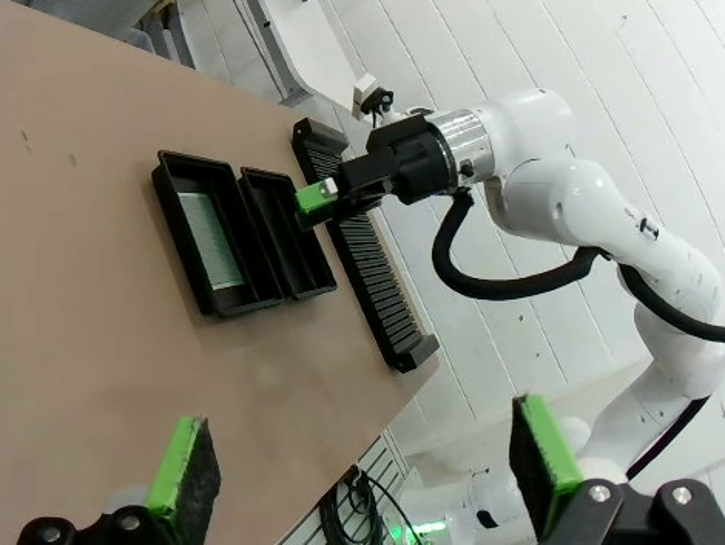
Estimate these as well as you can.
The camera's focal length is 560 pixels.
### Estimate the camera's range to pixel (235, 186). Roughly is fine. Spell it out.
Sixty-seven centimetres.

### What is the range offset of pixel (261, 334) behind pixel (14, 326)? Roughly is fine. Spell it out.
Twenty-nine centimetres.

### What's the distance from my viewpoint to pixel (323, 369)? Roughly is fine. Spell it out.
Seventy-four centimetres.

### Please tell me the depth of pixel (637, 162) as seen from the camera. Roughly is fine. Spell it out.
One hundred eighty-six centimetres.

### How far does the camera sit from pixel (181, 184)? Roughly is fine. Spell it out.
Sixty-two centimetres.

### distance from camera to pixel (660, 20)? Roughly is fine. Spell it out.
One hundred eighty centimetres.

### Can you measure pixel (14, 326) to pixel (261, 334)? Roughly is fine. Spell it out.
Thirty-two centimetres.

